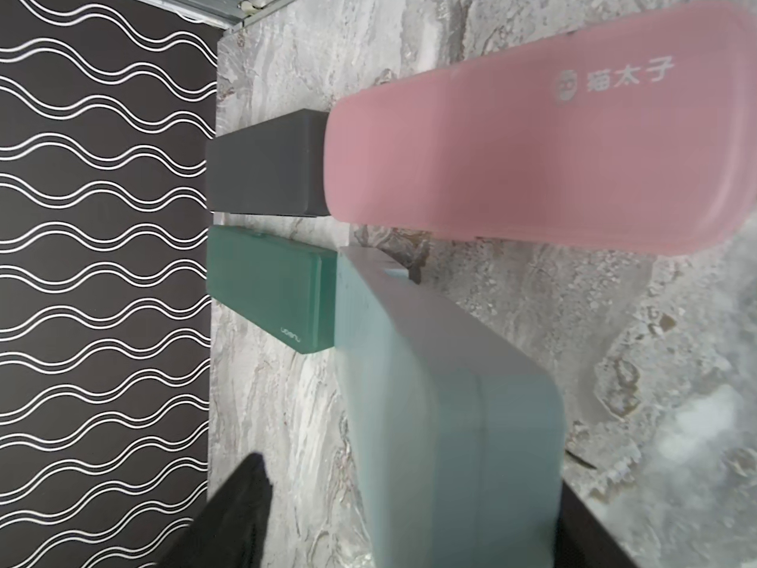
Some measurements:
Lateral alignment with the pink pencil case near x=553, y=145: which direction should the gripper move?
Right
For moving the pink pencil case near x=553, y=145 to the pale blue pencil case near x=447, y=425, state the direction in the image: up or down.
Down
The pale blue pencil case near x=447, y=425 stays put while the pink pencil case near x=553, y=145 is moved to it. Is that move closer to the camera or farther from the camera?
Closer
